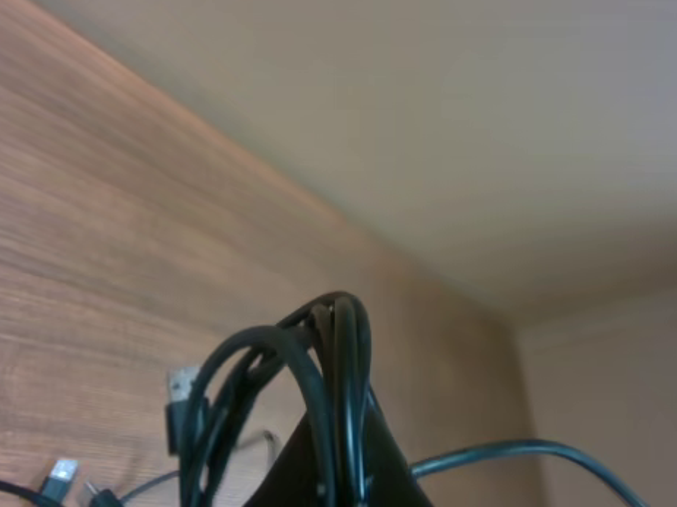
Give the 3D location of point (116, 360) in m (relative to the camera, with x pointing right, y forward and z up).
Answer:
(-0.164, 0.350, -0.079)

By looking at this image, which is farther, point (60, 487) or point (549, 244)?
point (549, 244)

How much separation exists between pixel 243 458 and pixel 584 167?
1.719 feet

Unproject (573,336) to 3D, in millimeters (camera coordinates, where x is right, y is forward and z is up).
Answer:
(491, 973, -174)

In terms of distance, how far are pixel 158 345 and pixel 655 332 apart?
900mm

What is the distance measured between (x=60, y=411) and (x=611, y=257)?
0.799 meters

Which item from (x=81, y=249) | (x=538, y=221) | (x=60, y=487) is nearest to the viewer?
(x=60, y=487)

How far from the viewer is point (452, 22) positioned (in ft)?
1.424

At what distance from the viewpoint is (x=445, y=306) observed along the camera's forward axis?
0.814 meters

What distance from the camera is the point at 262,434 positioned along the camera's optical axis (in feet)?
1.401

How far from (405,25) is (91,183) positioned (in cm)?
30.8

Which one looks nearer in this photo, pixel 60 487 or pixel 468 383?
pixel 60 487

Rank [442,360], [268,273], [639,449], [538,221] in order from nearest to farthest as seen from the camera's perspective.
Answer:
[268,273]
[538,221]
[442,360]
[639,449]

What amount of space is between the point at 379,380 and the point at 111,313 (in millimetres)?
340

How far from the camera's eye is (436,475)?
2.020ft

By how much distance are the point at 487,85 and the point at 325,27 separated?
0.592ft

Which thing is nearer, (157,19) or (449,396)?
(157,19)

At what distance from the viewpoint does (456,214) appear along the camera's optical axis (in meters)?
0.676

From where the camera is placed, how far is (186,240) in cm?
43.9

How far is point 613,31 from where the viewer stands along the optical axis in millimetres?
442

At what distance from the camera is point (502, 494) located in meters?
0.739

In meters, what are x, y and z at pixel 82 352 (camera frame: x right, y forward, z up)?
(-0.180, 0.334, -0.070)

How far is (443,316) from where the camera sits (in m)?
0.795
